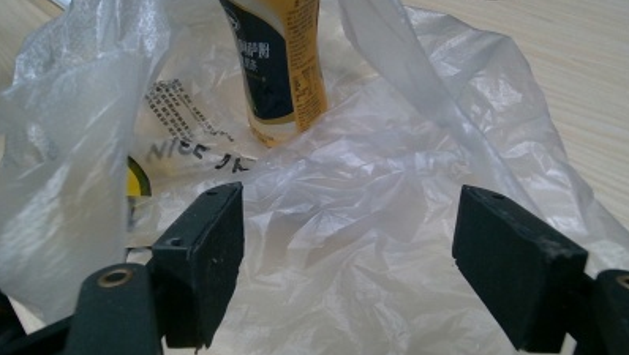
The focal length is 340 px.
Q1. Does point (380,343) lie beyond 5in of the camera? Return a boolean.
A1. True

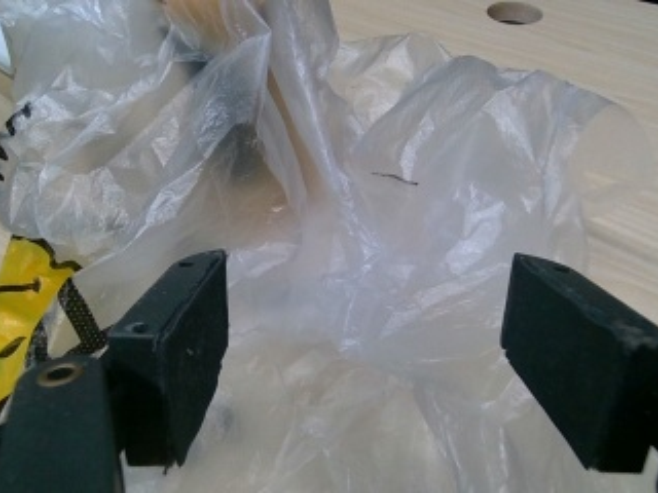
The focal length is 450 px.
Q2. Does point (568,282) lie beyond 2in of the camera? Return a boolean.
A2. True

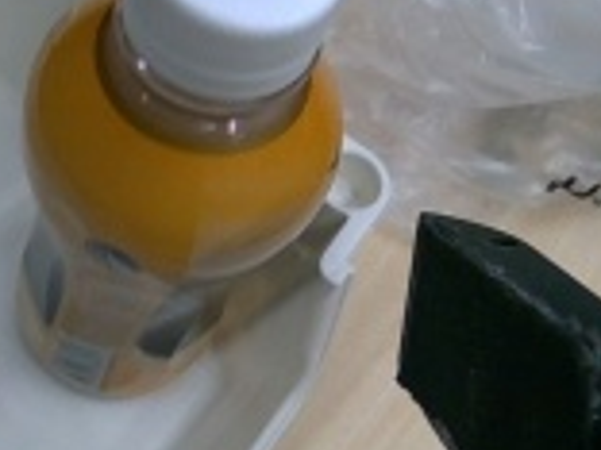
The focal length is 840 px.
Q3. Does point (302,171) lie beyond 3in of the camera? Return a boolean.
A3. True

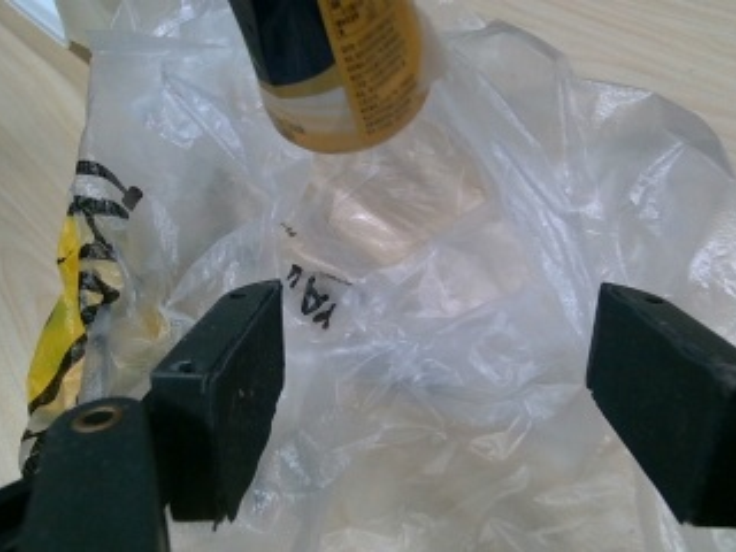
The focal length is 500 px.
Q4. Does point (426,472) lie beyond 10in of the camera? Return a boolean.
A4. False

